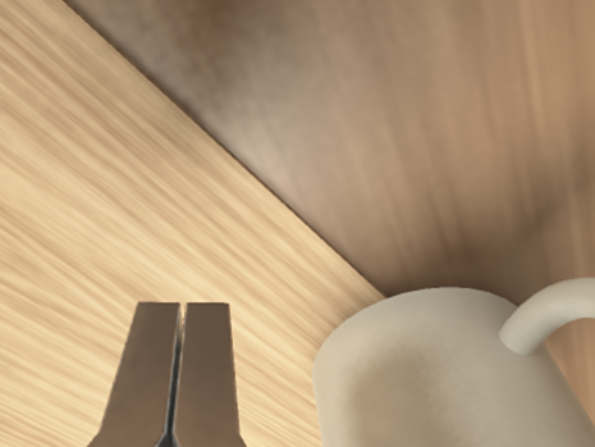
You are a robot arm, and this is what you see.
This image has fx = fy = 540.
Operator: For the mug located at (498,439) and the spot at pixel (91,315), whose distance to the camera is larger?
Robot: I think the spot at pixel (91,315).
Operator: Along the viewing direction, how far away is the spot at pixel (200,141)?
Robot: It's roughly 13.2 centimeters from the lens.
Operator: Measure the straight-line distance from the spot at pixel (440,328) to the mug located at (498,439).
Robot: Around 3.5 centimeters, point to point.
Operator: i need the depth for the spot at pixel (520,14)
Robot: The camera is 12.7 centimeters from the spot at pixel (520,14).
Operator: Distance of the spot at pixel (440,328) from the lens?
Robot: 15.8 centimeters from the camera.
